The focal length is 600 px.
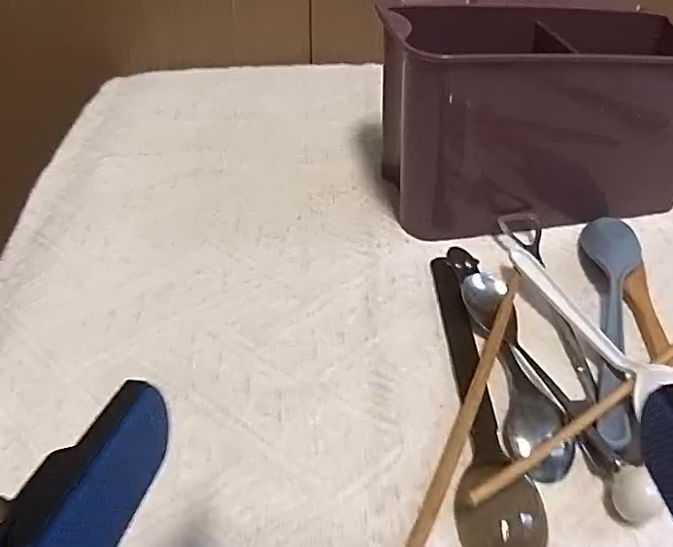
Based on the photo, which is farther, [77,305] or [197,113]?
[197,113]

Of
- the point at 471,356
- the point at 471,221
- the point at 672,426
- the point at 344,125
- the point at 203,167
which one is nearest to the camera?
the point at 672,426

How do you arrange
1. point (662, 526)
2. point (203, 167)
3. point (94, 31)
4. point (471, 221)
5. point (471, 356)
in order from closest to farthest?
1. point (662, 526)
2. point (471, 356)
3. point (471, 221)
4. point (203, 167)
5. point (94, 31)

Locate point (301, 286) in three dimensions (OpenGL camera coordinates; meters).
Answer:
(-0.017, -0.006, -0.289)

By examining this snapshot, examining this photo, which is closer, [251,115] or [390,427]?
[390,427]

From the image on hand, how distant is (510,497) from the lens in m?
0.202

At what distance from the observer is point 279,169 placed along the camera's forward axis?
363 millimetres

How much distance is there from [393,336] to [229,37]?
33.2cm

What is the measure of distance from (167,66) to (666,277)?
429 mm

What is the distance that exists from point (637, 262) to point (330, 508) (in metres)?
0.193

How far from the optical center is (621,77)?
255mm

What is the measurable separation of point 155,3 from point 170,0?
0.043 ft

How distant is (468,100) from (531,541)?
0.186 m

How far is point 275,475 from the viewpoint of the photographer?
0.215 m

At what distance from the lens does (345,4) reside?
459 mm

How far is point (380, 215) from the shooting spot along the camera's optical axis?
32.9 cm

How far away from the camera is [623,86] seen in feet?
0.848

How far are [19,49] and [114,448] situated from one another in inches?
20.22

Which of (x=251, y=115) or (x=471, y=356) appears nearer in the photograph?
(x=471, y=356)

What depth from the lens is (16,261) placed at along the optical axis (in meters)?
0.299

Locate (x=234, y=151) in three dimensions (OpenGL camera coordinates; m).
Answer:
(-0.067, 0.078, -0.381)

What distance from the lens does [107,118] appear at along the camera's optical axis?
41.0cm

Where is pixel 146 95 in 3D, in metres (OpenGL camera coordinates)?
(-0.153, 0.137, -0.443)
